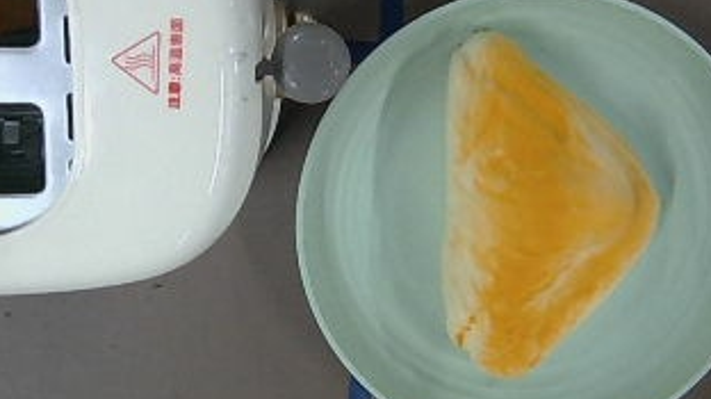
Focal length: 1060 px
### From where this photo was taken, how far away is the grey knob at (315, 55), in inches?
approximately 12.3 inches

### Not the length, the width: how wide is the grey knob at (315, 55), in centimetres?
approximately 2.3 centimetres

